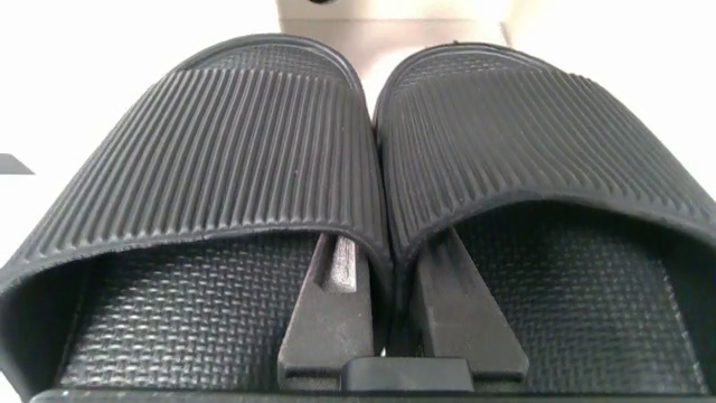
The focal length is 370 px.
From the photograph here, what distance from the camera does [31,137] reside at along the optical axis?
0.344 meters

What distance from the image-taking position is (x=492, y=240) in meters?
0.107

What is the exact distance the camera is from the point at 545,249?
4.26 inches

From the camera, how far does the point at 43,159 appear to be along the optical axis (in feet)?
1.222

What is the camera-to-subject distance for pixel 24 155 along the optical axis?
0.365m

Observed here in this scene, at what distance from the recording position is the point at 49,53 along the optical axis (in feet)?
0.892
